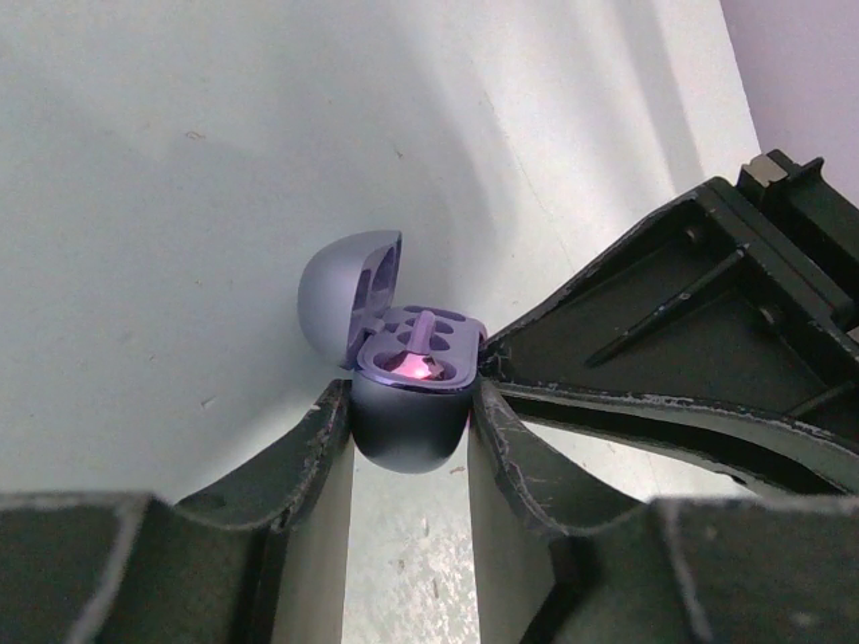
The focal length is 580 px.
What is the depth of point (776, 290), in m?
0.140
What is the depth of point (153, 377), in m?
0.127
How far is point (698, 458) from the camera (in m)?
0.173
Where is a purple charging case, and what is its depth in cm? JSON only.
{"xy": [408, 409], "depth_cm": 12.4}
